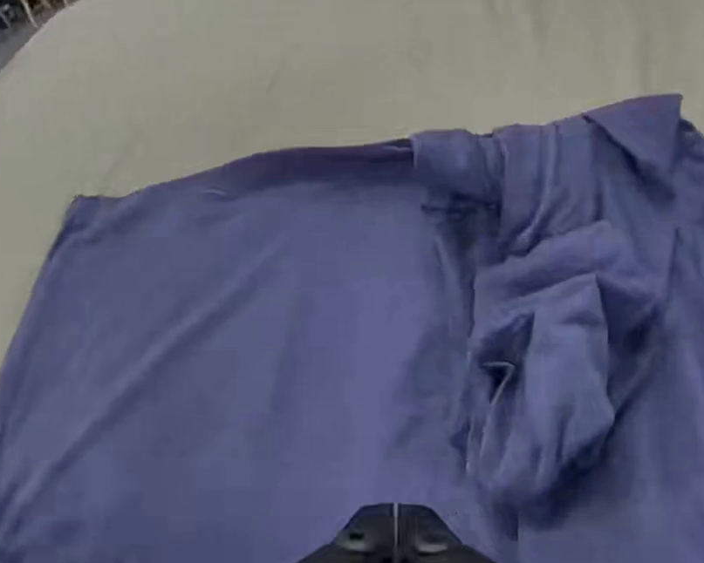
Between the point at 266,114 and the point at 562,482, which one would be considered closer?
the point at 562,482

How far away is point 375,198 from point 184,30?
0.51 meters

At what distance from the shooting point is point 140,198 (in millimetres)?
414

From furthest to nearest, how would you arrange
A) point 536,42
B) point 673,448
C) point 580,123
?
point 536,42 > point 580,123 > point 673,448

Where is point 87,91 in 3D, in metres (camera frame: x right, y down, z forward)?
(-0.395, -0.281, 0.640)

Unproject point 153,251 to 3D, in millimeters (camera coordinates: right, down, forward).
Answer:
(-155, -24, 368)

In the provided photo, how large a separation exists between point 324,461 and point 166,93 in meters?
0.47

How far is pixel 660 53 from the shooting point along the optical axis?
31.3 cm

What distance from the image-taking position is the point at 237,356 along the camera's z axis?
28.6 centimetres

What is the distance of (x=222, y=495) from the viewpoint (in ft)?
0.79

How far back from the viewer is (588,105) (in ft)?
1.00

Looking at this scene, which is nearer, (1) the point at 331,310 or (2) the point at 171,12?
(1) the point at 331,310

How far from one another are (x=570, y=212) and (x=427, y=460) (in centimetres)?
14.7

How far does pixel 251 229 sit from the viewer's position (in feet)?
1.12

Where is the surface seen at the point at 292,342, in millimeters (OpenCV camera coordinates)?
(-34, 35, 278)

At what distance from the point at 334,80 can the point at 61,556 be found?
1.380ft

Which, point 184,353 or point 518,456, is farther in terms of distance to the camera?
point 184,353

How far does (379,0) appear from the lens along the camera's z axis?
486 mm

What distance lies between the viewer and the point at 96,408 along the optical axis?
30.3cm

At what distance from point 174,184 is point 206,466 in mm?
250

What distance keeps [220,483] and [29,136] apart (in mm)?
673

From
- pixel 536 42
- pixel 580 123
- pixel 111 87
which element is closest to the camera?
pixel 580 123

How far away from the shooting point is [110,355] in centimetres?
32.5
